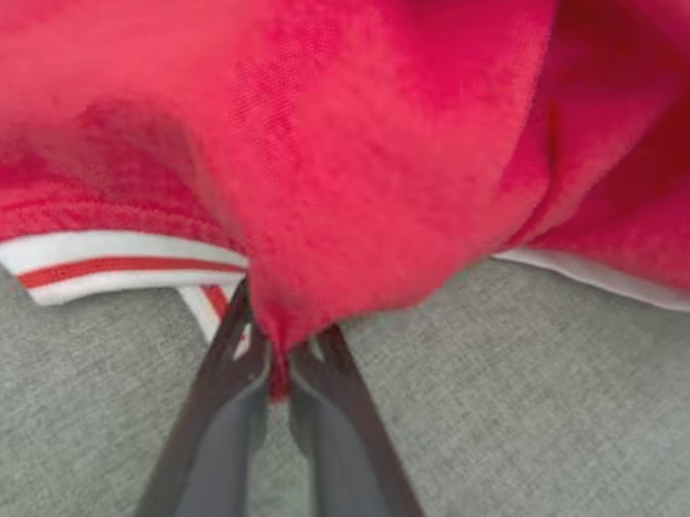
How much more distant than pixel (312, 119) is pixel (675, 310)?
Just about 2.8 inches.
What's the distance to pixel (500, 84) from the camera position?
Roughly 3.6 inches.
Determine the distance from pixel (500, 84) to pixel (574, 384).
roughly 3.3 inches
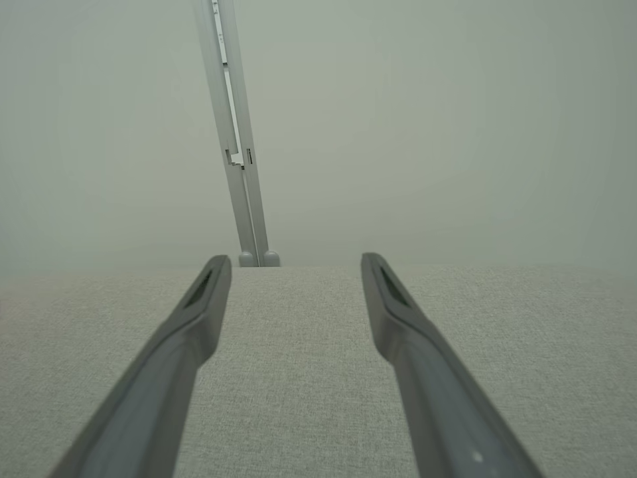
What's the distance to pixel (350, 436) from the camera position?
Roughly 9.8 inches.
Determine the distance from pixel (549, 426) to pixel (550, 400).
roughly 1.0 inches
